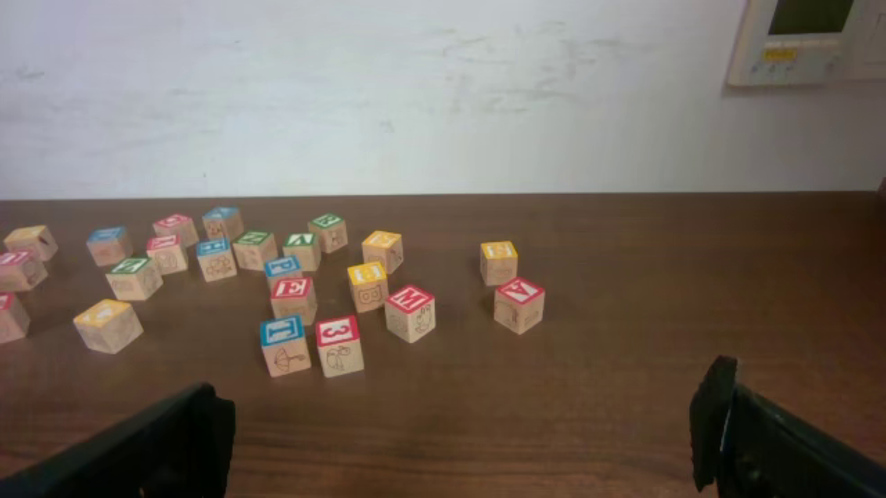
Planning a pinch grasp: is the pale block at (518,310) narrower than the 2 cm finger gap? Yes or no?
No

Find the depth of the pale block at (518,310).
36.0 cm

